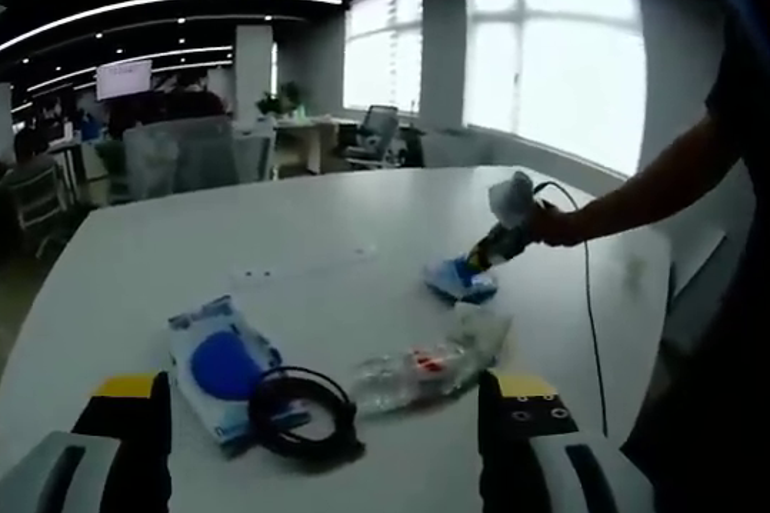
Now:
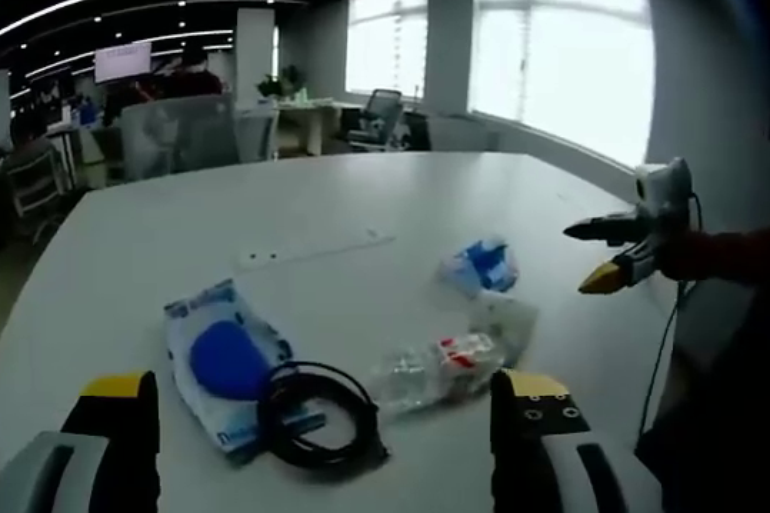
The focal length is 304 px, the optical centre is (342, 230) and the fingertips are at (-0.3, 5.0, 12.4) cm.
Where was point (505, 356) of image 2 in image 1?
[475, 361]
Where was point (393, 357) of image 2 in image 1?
[369, 363]
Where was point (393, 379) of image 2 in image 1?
[368, 382]
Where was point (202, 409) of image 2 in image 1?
[201, 407]
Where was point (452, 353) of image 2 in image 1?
[423, 359]
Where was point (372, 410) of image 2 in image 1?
[350, 409]
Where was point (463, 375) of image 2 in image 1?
[431, 379]
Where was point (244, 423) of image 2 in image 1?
[238, 419]
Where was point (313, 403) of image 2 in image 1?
[298, 403]
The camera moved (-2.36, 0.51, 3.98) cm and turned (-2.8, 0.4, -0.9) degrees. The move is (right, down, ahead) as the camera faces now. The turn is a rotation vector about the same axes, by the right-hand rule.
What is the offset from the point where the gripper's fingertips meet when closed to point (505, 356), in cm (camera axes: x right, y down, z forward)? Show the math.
In image 1: (475, 361)
Lens distortion: too large to triangulate
Estimated depth ~ 26.8 cm
Right of the camera ~ 17.3 cm
Down from the camera ~ 13.4 cm
Offset = (right, down, depth) - fingertips = (17.3, 13.4, 26.8) - (-0.3, 5.0, 12.4) = (17.6, 8.4, 14.4) cm
Is that point where the fingertips would close? no
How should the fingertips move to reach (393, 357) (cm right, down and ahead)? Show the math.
In image 1: (369, 363)
Lens distortion: small
With the camera's turn undone = (369, 363) rotated by (2.8, -0.4, 0.9) degrees = (364, 346)
Disparity in x = 364 - 393 = -29 px
Pixels from centre = 364 - 342 = 22 px
Depth = (focal length * move right - pixels from centre * move ahead) / disparity = (304 * (-2.36) - 22 * 3.98) / (-29) = (-717.44 - 87.56) / (-29) = -805 / (-29) = 27.8 cm
Right of the camera ~ 5.1 cm
Down from the camera ~ 12.6 cm
Offset = (right, down, depth) - fingertips = (5.1, 12.6, 27.8) - (-0.3, 5.0, 12.4) = (5.4, 7.6, 15.4) cm
Is that point where the fingertips would close? no
